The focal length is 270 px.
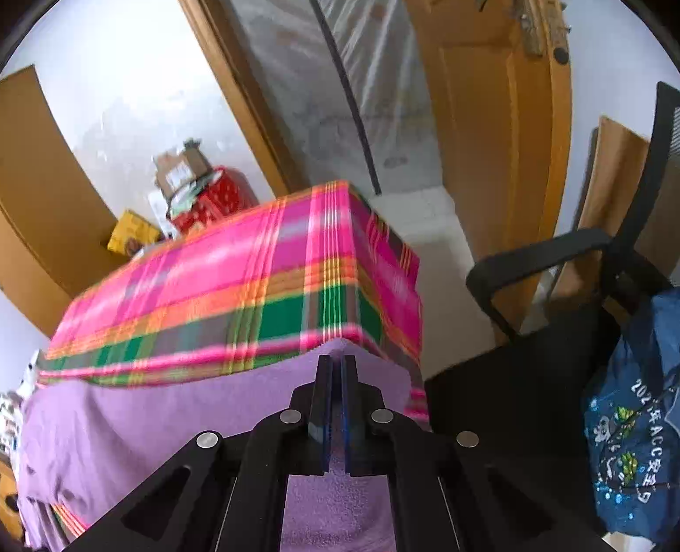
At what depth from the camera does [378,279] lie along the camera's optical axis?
0.259 meters

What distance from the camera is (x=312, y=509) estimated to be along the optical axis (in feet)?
0.266

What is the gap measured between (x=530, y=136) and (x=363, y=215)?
1.193ft

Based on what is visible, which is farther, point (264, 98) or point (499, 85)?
point (264, 98)

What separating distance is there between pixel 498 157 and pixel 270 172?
91.4 centimetres

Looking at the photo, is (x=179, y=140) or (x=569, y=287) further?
(x=179, y=140)

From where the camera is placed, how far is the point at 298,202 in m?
0.297

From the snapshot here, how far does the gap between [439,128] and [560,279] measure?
0.893 m

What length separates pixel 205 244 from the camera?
1.009 feet

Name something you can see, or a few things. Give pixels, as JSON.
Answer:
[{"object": "blue printed bag", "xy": [633, 438]}]

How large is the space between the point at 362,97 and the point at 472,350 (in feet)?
3.998

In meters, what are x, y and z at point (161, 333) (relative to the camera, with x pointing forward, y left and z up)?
(0.221, 0.177, -0.055)

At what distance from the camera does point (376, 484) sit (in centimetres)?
8.9

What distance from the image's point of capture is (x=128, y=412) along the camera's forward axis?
0.151m

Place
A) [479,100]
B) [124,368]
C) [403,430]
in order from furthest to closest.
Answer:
[479,100] → [124,368] → [403,430]

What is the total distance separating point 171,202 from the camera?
3.238ft

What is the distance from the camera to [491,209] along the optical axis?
2.288 feet

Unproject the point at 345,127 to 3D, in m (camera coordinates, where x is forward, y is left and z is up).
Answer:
(1.231, -0.028, 0.761)
